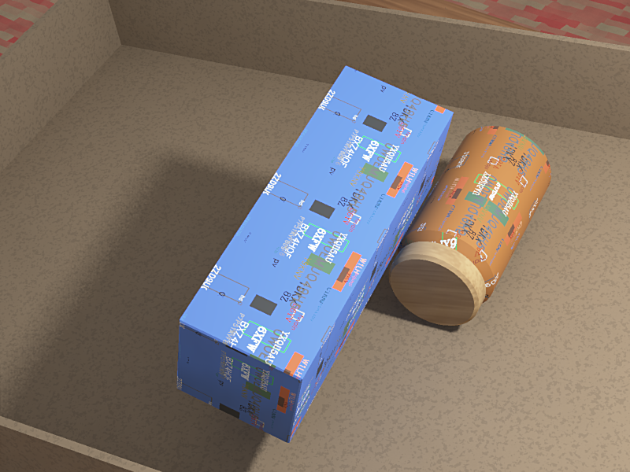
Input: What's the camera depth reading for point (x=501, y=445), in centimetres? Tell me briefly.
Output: The distance between the lens and point (x=501, y=445) is 70.5 centimeters.
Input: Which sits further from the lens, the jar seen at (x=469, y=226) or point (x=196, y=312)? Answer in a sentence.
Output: Seen from the camera, of point (x=196, y=312) and the jar seen at (x=469, y=226) the further one is the jar seen at (x=469, y=226).
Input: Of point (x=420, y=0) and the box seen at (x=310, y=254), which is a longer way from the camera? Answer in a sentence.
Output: In terms of distance to the camera, between point (x=420, y=0) and the box seen at (x=310, y=254) the larger belongs to point (x=420, y=0).
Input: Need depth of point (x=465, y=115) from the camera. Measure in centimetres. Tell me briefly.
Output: In camera coordinates, point (x=465, y=115) has a depth of 91.6 centimeters.
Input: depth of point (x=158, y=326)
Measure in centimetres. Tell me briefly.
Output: The image puts point (x=158, y=326) at a depth of 80.7 centimeters.
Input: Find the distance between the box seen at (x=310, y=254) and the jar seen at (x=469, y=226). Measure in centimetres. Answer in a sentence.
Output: distance from the box seen at (x=310, y=254) to the jar seen at (x=469, y=226) is roughly 12.1 centimeters
